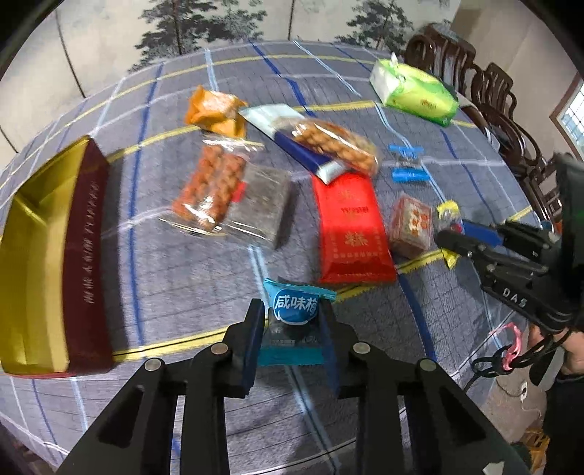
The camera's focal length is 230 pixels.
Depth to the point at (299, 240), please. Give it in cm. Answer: 17.2 centimetres
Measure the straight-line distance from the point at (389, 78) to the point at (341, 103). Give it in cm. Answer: 9.8 centimetres
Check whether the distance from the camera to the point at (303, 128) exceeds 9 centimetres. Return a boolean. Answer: True
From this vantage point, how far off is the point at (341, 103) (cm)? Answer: 25.4 centimetres
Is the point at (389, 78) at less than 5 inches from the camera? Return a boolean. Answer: False
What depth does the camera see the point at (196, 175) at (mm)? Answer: 164 millimetres
